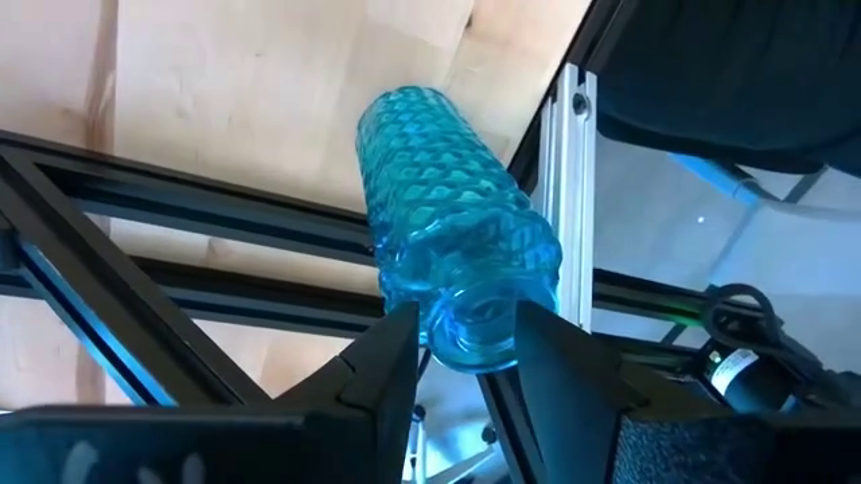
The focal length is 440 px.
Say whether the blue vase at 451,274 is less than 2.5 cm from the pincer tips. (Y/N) Y.
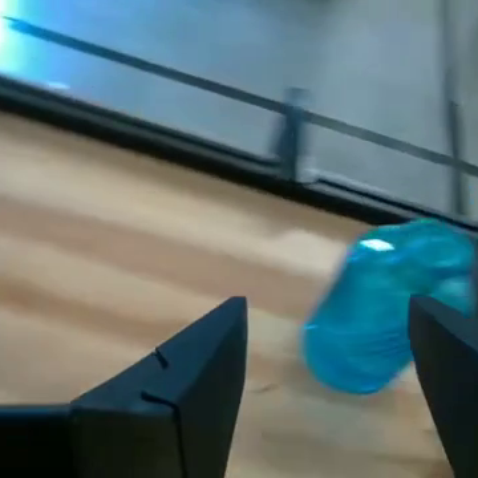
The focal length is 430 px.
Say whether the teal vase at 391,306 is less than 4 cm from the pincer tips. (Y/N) N.
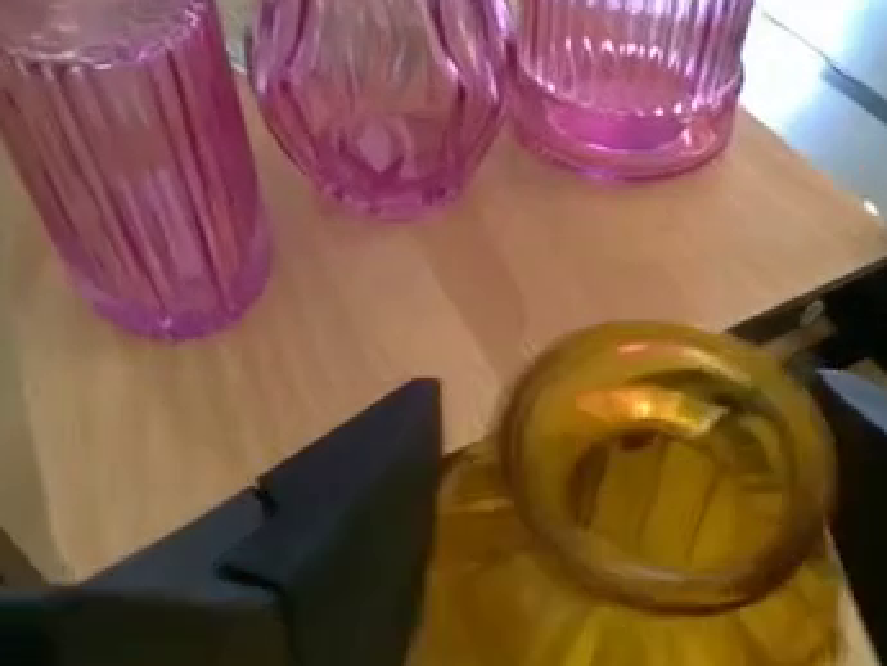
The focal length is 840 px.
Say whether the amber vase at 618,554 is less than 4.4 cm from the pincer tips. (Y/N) Y.
